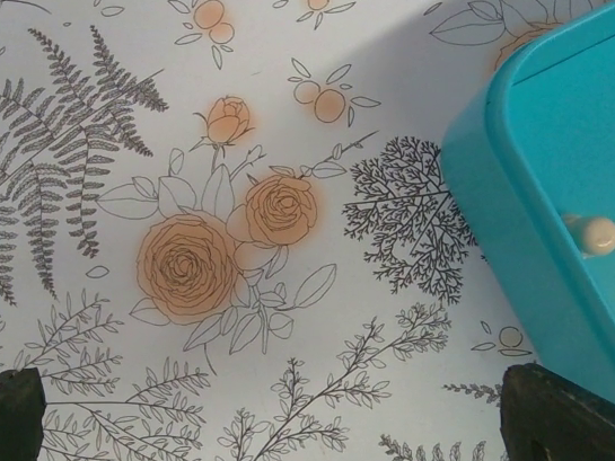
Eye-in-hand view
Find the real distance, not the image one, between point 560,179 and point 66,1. Roughly 0.203 m
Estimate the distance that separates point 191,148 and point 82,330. Roughly 0.082 m
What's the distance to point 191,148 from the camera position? Roughly 0.184 m
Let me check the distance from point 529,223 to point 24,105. Roughly 0.189 m
